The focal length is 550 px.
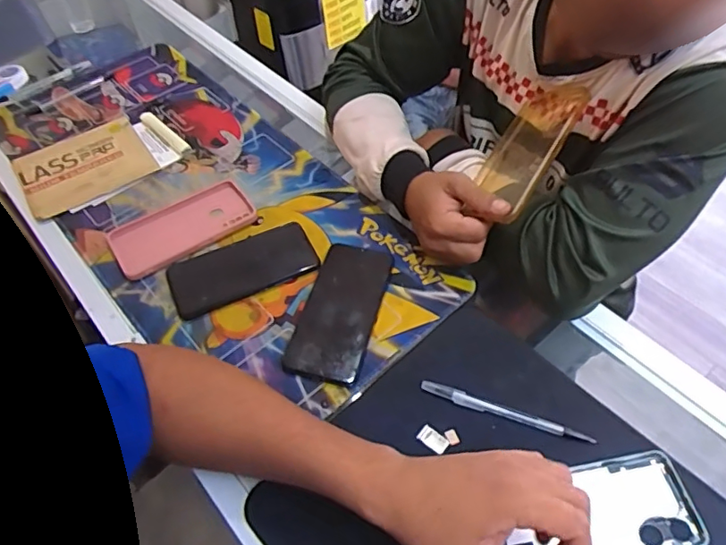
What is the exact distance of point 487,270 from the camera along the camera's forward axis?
823 millimetres

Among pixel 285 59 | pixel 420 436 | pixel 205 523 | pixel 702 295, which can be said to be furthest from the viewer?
pixel 702 295

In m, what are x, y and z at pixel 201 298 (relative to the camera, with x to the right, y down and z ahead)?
(-0.168, 0.027, 0.568)

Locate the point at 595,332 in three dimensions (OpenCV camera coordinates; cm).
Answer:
(23.9, 6.1, 56.0)

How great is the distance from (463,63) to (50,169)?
527 millimetres

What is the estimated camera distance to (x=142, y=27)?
104.8cm

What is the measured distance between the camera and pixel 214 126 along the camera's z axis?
0.74 metres

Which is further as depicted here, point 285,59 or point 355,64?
point 285,59

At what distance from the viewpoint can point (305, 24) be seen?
1.10 meters

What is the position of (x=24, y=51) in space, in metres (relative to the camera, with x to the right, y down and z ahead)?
(-0.510, -0.333, 0.820)

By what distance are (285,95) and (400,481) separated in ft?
1.97

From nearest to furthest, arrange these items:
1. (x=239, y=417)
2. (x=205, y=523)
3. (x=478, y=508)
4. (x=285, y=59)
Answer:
(x=478, y=508) < (x=239, y=417) < (x=285, y=59) < (x=205, y=523)

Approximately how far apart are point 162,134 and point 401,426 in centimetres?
49.2

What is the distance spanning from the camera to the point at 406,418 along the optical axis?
0.49m

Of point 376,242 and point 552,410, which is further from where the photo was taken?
point 376,242

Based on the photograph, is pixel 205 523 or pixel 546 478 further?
pixel 205 523

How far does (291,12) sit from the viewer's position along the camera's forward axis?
42.50 inches

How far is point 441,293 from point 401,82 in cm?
28.9

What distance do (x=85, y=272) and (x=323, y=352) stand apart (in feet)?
0.93

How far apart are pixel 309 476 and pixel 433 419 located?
138 mm

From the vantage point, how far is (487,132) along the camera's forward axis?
2.199 ft

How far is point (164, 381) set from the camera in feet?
1.38

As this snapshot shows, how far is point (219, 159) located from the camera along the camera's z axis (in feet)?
2.30
